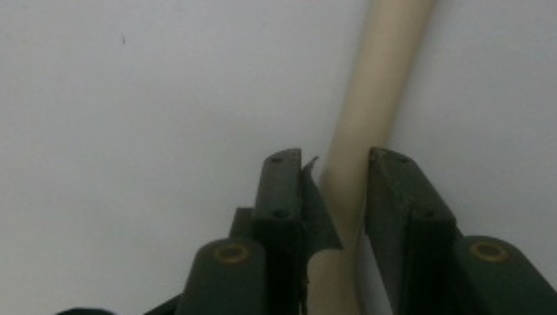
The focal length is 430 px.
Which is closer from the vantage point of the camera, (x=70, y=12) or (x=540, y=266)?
(x=540, y=266)

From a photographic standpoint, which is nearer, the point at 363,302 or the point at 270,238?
the point at 270,238

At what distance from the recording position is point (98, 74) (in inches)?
5.30

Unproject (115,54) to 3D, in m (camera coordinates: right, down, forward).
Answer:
(-0.049, -0.031, 0.132)

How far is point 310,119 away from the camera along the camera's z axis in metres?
0.116

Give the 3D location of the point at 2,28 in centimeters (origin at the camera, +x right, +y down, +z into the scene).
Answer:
(-9.0, -4.2, 14.4)

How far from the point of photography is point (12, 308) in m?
0.151

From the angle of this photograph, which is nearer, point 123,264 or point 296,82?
point 296,82

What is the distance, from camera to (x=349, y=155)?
93mm

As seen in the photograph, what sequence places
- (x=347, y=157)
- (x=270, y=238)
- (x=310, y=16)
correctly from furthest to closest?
(x=310, y=16) > (x=347, y=157) > (x=270, y=238)

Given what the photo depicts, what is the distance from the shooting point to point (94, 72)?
0.443 ft

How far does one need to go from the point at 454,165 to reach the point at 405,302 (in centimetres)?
4.7

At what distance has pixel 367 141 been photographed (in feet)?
0.304

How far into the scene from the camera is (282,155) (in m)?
0.116

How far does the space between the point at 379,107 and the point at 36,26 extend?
0.370 ft

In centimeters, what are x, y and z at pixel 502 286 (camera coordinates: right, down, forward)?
(3.1, 1.8, 5.7)

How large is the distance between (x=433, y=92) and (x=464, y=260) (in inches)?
2.15

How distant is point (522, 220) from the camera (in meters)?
0.103

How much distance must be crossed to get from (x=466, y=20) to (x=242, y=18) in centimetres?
5.9

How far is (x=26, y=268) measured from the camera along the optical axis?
5.83 inches

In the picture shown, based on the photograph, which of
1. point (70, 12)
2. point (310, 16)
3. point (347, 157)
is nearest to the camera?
point (347, 157)

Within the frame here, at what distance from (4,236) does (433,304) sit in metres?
0.143
